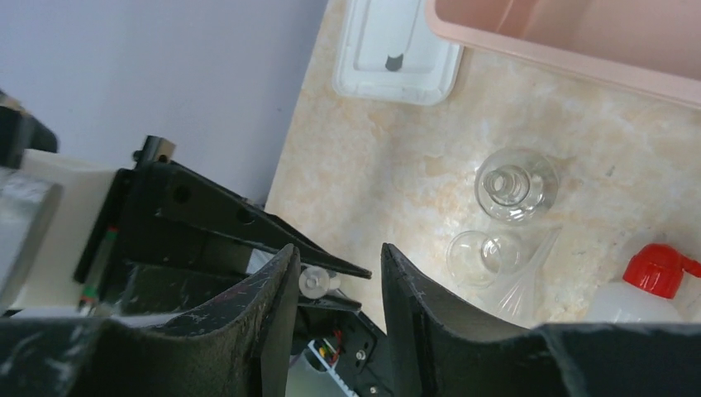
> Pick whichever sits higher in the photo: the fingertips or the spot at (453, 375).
The fingertips.
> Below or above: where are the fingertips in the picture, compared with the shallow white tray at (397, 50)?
Below.
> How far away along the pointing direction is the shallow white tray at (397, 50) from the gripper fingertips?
16.0 in.
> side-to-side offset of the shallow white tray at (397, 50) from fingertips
2.8 in right.
